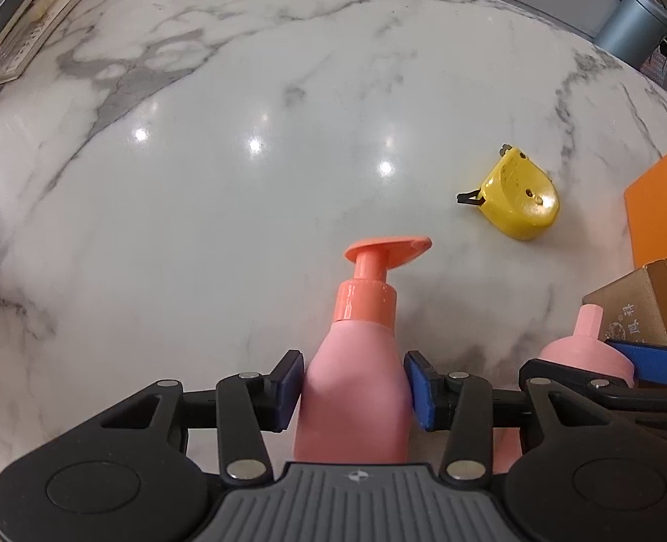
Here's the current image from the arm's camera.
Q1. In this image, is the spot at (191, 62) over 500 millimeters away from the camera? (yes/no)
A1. No.

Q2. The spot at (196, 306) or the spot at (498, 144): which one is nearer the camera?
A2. spot at (196, 306)

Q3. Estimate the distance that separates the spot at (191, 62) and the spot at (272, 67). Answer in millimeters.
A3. 64

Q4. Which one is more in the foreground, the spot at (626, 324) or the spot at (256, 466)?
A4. spot at (256, 466)

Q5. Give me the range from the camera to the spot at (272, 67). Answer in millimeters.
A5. 239

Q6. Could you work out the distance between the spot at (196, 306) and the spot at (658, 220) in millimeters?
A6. 308

